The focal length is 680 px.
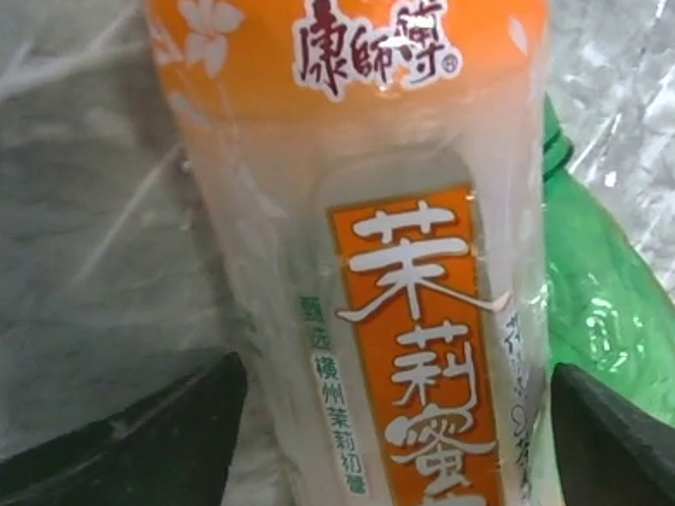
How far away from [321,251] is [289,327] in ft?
0.06

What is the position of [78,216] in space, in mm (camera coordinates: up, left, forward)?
(6, 47, 132)

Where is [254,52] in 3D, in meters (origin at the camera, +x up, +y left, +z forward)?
(0.025, 0.010, 0.089)

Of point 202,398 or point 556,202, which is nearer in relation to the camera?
point 202,398

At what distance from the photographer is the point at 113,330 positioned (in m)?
0.14

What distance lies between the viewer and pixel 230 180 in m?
0.10

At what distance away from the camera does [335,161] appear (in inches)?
3.73

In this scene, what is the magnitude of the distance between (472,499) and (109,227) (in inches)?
3.41

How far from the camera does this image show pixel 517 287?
0.11 m

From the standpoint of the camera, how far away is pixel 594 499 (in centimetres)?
10.4

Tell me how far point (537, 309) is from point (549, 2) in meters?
0.10

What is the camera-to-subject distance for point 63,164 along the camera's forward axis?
128mm

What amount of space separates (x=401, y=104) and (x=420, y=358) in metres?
0.04

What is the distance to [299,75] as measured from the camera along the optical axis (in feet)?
0.29

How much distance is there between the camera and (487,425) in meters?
0.12

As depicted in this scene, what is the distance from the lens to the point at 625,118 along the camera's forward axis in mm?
213

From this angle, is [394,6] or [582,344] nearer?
[394,6]

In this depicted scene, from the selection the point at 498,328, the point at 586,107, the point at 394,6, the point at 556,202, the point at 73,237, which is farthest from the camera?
the point at 586,107

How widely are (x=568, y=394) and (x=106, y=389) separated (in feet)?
0.31

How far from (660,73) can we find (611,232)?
0.254 feet

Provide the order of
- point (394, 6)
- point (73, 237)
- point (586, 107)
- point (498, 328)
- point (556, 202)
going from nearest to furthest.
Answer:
point (394, 6) → point (498, 328) → point (73, 237) → point (556, 202) → point (586, 107)

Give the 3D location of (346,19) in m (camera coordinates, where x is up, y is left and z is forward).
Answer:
(0.029, -0.001, 0.086)
